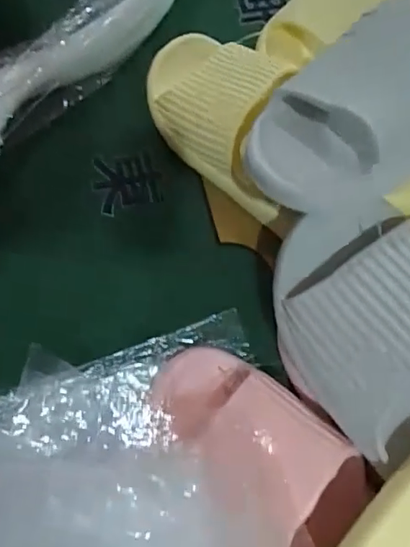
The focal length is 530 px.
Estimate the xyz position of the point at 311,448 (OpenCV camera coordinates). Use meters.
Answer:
(0.061, 0.101, 0.303)

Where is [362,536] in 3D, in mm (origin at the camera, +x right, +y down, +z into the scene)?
(83, 138, 277)

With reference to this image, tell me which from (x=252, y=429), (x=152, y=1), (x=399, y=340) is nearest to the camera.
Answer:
(x=399, y=340)

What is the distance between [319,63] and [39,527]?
32.2cm

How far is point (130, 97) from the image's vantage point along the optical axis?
1.515 feet

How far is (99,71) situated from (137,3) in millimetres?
73

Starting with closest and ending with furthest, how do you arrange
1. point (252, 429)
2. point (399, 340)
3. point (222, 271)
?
point (399, 340)
point (252, 429)
point (222, 271)

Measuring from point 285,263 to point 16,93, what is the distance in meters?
0.25

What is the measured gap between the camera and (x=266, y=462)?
0.30 metres

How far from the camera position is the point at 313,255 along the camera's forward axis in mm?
394

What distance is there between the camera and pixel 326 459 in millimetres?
298

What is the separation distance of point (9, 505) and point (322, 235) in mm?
266

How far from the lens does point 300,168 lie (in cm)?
33.9

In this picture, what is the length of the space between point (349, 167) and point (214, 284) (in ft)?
0.50

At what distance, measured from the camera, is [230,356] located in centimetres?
37.6

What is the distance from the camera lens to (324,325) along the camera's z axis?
0.30m

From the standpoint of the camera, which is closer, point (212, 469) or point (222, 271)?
point (212, 469)

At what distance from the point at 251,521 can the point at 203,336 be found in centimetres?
14.2

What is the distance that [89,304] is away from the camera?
0.46 metres

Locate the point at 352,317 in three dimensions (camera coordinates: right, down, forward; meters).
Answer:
(0.081, 0.025, 0.293)

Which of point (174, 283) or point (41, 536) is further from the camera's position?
point (174, 283)

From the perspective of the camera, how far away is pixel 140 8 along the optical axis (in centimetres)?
48.2

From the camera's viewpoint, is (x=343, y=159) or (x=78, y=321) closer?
(x=343, y=159)
